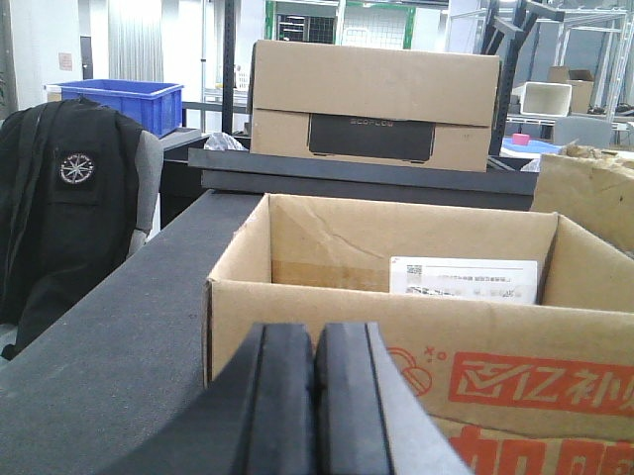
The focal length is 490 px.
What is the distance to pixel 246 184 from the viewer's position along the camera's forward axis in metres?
1.064

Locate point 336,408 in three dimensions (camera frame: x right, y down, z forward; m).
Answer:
(0.005, 0.030, 0.076)

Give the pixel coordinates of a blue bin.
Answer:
(124,99)

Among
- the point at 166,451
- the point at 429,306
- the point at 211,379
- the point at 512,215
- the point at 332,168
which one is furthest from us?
the point at 332,168

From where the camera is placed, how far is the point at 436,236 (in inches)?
14.28

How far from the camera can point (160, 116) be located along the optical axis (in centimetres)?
176.3

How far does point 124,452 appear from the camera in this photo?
33.1 cm

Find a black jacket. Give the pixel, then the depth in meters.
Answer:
[59, 198], 1.182 meters

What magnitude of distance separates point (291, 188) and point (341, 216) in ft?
2.203

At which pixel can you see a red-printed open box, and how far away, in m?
[396, 328], 0.215 m

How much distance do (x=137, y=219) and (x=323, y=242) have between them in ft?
3.297

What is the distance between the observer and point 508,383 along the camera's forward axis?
0.218m

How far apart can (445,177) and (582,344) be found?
0.747 metres

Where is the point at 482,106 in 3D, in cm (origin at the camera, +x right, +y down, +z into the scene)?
(34.3, -20.9, 94.9)

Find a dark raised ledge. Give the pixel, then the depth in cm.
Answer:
[357, 173], 96.0 cm

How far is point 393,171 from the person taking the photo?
943mm

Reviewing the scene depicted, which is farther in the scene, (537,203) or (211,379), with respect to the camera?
(537,203)

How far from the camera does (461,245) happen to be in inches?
14.27

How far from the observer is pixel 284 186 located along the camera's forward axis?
3.403ft

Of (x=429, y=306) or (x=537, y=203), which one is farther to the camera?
(x=537, y=203)

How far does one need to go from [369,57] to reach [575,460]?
839mm
